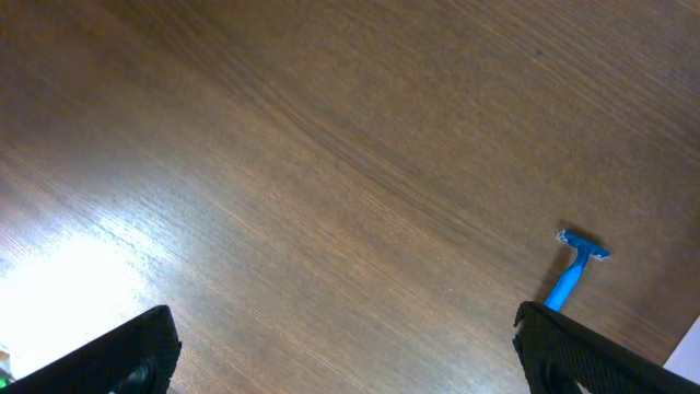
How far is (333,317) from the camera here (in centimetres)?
34.9

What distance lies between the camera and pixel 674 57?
0.990ft

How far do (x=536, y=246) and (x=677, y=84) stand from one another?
182mm

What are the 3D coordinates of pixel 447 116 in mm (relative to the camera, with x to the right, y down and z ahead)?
(89, -74, 326)

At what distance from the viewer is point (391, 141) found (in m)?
0.333

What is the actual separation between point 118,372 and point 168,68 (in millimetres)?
354

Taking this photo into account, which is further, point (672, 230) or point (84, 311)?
point (84, 311)

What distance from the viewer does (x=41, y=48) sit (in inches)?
14.58

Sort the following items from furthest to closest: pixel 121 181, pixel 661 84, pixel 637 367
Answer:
pixel 121 181, pixel 661 84, pixel 637 367

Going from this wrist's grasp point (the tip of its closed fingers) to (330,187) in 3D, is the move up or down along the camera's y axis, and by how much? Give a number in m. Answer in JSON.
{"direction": "up", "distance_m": 0.043}

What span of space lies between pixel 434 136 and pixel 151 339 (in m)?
0.289

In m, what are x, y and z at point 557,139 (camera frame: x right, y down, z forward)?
(0.185, -0.052, 0.316)

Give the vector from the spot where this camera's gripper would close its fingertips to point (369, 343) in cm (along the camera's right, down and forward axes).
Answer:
(1.9, 10.8, 25.1)

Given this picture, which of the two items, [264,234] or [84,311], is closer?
[264,234]

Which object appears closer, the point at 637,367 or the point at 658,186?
the point at 637,367

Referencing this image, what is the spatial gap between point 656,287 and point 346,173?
11.66 inches

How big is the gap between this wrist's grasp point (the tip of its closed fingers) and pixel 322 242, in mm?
252

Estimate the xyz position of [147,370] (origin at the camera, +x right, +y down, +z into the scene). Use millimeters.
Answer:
(-47, 40, 82)

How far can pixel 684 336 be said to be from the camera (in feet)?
1.019

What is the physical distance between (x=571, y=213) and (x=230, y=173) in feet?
1.059

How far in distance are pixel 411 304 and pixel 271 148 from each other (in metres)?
0.202

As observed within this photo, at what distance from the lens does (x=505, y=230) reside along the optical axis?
325 mm

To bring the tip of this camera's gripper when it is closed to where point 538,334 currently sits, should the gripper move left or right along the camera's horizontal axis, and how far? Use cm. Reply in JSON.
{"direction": "right", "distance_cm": 4.6}

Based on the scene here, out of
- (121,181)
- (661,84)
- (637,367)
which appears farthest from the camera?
(121,181)

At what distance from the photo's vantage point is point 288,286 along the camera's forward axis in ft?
1.156

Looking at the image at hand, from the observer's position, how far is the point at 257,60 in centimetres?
34.3

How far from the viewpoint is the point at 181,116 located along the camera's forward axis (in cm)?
35.5
